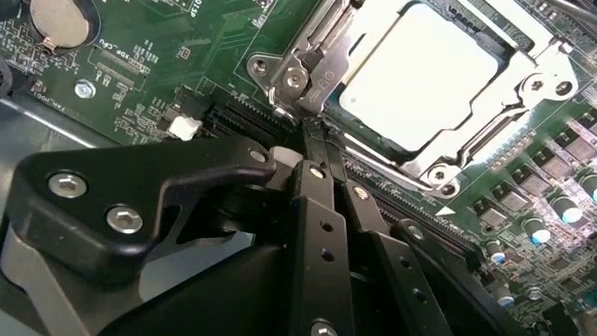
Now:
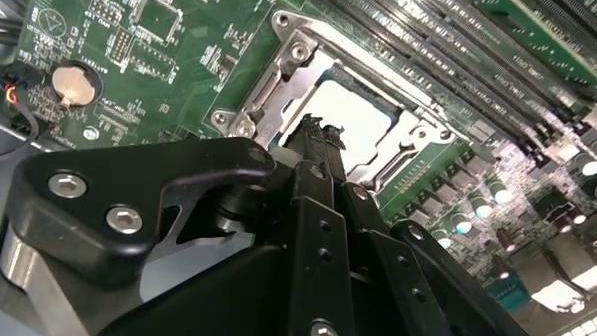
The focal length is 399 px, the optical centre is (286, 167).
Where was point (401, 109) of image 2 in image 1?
[513, 49]
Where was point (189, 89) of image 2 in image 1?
[219, 24]
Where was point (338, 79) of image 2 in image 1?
[430, 4]
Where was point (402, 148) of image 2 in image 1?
[504, 107]
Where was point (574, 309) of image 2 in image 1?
out of view
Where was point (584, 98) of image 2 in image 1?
out of view
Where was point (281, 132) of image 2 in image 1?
[344, 83]
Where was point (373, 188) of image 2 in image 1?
[457, 163]
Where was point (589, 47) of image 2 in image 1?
out of view
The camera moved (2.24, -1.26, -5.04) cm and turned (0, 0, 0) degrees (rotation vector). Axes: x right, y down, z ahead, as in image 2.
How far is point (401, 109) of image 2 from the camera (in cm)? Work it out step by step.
Match in image 1: (513, 49)
Lens distortion: small
Corrected for the turn = (513, 49) rotated by (0, 0, 0) degrees = (513, 49)
Shift in x = 513 - 401 = 112 px
Pixels from centre = 513 - 286 = 227 px
Depth = (focal length × move right - pixels from centre × move ahead) / shift = (399 × 2.24 - 227 × (-5.04)) / 112 = (893.76 - (-1144.08)) / 112 = 2037.84 / 112 = 18.2 cm
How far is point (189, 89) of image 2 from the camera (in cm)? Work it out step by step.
Match in image 1: (219, 24)
Lens distortion: small
Corrected for the turn = (219, 24) rotated by (0, 0, 0) degrees = (219, 24)
Shift in y = 24 - 89 = -65 px
Pixels from centre = 24 - 167 = -143 px
Depth = (focal length × move down - pixels from centre × move ahead) / shift = (399 × (-1.26) - (-143) × (-5.04)) / (-65) = (-502.74 - 720.72) / (-65) = -1223.46 / (-65) = 18.8 cm
